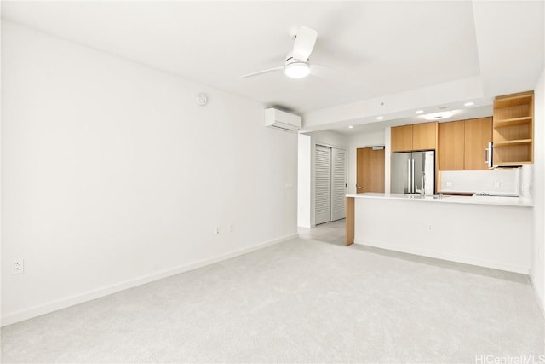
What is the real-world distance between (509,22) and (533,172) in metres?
2.23

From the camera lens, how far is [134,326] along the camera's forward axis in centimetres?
207

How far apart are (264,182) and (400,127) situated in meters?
3.61

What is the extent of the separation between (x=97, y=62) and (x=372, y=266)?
391cm

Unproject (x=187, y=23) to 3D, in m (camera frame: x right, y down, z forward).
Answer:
(-0.70, -1.31, 2.17)

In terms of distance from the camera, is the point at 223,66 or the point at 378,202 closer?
the point at 223,66

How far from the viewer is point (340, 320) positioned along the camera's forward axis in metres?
2.15

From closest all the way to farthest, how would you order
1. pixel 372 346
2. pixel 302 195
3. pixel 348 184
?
pixel 372 346 → pixel 302 195 → pixel 348 184

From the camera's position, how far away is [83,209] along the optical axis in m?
2.51

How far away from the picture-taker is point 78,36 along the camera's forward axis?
2.35 meters

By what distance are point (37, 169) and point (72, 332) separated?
1376 mm

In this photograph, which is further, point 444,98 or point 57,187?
point 444,98

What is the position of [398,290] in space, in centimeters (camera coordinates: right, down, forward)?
(130, 112, 270)

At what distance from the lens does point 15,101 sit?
215cm

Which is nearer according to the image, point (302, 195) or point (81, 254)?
point (81, 254)

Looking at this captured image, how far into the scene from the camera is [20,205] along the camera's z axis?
7.15 ft

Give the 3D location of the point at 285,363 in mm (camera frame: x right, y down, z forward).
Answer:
(84, 1150, 1661)

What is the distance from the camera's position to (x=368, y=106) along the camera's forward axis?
162 inches

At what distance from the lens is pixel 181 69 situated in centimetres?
305

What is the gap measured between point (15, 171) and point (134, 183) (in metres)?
0.94

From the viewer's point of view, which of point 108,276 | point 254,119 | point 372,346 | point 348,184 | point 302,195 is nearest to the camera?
point 372,346

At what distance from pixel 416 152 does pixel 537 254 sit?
11.1 ft

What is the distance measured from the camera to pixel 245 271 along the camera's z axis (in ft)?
10.8
